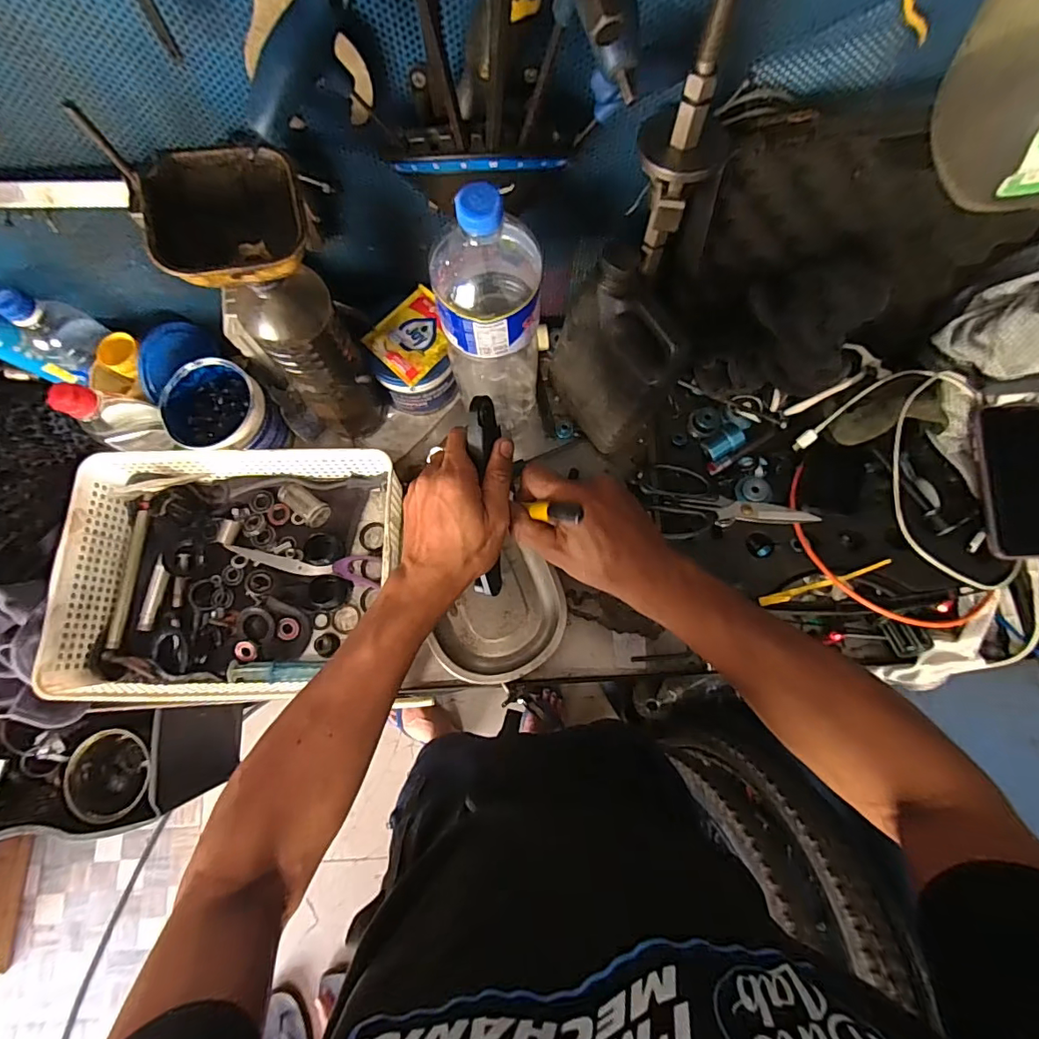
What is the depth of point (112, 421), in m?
0.502
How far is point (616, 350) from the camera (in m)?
0.489
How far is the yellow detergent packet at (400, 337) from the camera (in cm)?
54.6
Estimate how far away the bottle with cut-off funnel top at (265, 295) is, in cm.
46.5
